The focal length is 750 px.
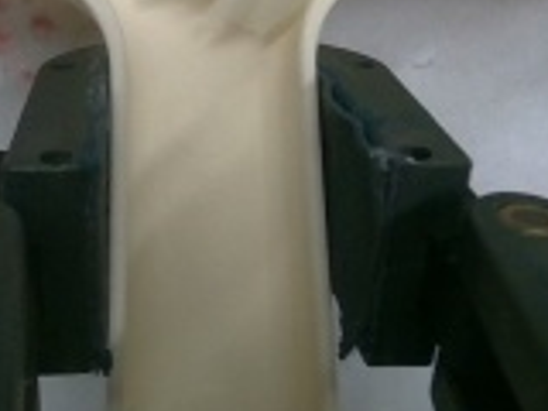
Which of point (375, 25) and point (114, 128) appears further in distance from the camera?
point (375, 25)

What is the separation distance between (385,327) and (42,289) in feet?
0.11

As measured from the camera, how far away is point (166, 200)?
98 millimetres

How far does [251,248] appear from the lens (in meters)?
0.10

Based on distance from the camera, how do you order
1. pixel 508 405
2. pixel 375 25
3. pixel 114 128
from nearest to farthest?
pixel 508 405 < pixel 114 128 < pixel 375 25

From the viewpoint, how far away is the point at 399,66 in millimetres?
118

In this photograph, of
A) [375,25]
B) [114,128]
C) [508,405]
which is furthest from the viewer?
[375,25]

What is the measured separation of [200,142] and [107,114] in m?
0.02

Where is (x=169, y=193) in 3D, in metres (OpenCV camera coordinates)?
(-0.014, -0.002, 0.098)

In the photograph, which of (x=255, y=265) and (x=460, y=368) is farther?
(x=255, y=265)

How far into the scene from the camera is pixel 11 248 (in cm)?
6.0

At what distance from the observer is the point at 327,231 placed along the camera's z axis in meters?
0.09

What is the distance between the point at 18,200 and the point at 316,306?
0.04 metres

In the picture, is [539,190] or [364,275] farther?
[539,190]

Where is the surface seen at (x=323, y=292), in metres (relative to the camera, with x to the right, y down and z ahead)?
(0.006, 0.010, 0.093)

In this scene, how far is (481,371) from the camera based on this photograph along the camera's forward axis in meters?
0.07

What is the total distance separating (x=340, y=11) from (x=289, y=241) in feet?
0.12

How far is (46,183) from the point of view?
66 millimetres

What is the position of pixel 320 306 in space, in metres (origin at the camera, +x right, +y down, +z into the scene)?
(0.005, 0.012, 0.093)

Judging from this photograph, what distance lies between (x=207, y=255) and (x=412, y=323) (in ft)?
0.10

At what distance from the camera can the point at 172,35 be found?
0.10 meters

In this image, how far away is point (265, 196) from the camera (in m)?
0.10
